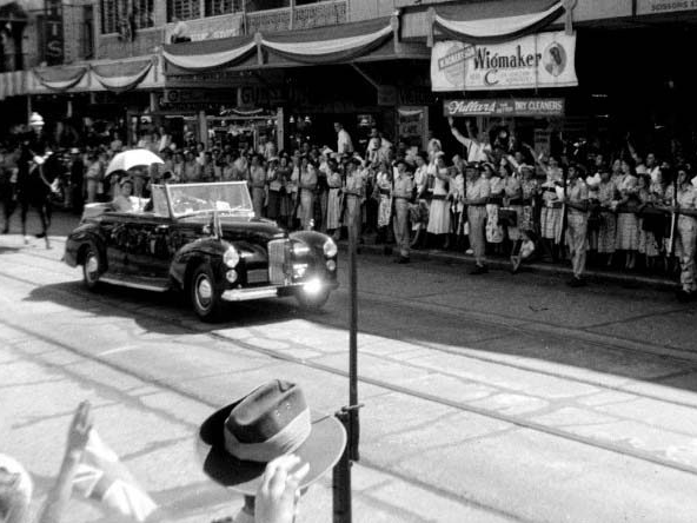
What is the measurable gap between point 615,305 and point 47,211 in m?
11.3

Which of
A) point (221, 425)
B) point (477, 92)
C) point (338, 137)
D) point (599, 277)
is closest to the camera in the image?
point (221, 425)

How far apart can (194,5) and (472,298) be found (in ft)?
59.7

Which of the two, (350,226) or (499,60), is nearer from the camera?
(350,226)

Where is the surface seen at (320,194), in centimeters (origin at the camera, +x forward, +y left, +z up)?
(1969, 54, 130)

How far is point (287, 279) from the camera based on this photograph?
460 inches

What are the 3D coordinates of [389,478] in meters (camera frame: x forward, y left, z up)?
(6.40, -0.26, -1.38)

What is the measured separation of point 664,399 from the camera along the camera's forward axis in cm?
818

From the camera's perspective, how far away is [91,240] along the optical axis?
14.0 meters

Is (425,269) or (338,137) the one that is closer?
(425,269)

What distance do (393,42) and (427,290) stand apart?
221 inches

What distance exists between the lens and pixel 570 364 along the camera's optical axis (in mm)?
9420

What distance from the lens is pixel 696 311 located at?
12.1 meters

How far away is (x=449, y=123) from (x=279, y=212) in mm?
3945

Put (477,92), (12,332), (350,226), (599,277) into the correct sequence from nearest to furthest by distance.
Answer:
(350,226) → (12,332) → (599,277) → (477,92)

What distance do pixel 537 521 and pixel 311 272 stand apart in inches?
258

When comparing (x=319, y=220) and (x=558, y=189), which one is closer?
(x=558, y=189)

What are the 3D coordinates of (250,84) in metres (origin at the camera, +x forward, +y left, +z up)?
(23.98, 2.34, 4.21)

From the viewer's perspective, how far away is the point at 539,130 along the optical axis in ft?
62.9

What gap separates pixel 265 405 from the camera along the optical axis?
2.73m

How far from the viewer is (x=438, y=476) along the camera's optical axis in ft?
20.9

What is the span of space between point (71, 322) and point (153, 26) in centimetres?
2049

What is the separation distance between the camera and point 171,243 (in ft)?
41.4
